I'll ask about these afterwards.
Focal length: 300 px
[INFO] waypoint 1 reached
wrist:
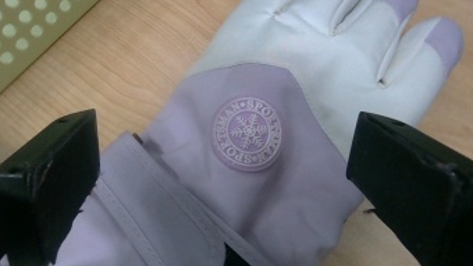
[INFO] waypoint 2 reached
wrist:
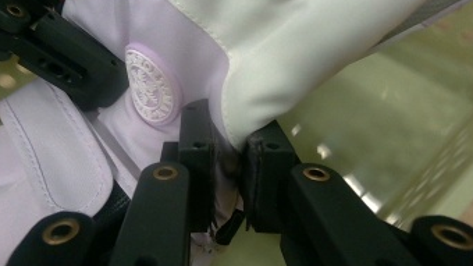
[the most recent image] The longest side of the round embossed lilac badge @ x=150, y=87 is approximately 2.1 centimeters.
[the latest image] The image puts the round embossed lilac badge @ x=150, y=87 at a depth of 9.2 centimeters.
